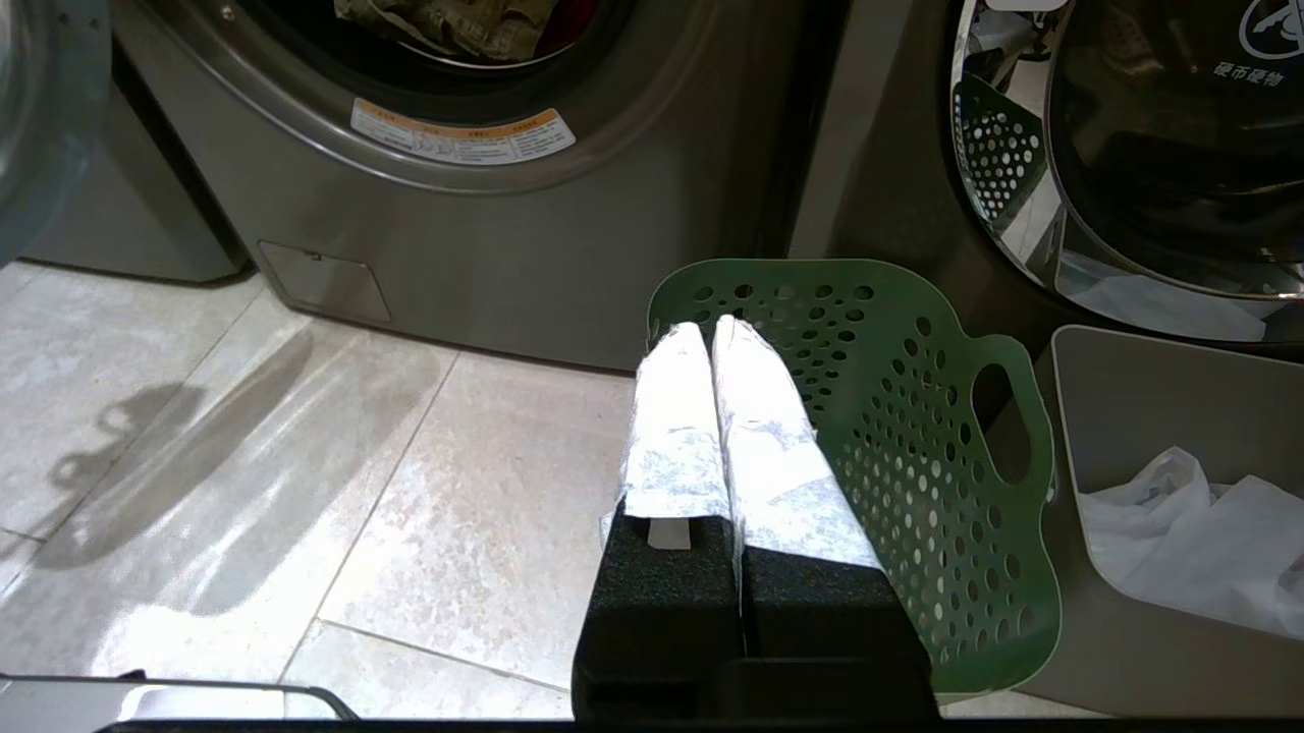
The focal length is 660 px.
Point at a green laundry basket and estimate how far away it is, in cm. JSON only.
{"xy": [853, 317], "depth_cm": 68.9}
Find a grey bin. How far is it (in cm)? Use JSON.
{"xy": [1143, 395], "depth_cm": 64.2}
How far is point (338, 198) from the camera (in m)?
0.76
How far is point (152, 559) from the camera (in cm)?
76.3
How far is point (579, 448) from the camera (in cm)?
87.9
